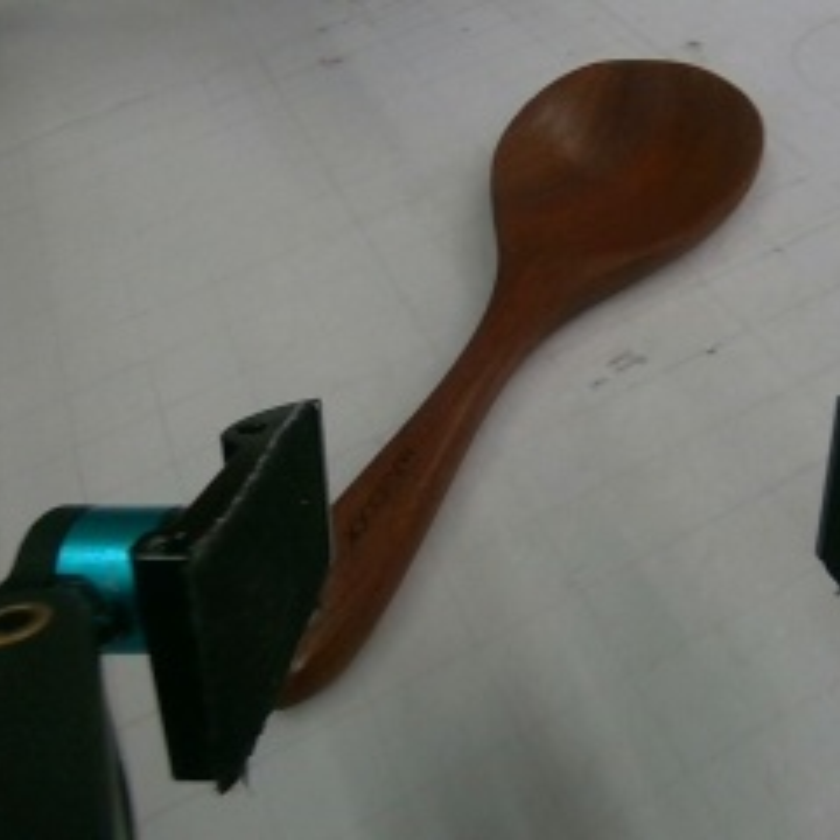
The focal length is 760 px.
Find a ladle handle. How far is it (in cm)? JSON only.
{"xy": [386, 505], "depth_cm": 16.0}
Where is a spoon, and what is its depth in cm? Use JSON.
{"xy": [635, 145], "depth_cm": 23.0}
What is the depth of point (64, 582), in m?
0.071
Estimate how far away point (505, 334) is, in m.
0.184
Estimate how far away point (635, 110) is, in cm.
23.6
